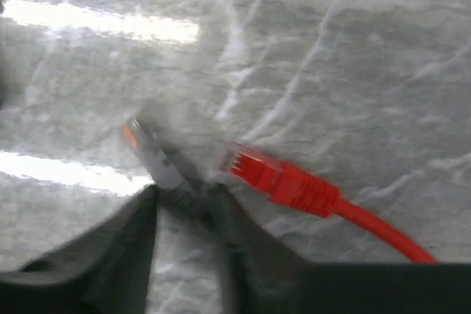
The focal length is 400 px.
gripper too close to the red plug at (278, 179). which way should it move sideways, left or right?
left
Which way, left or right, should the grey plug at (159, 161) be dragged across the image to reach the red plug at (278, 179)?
right
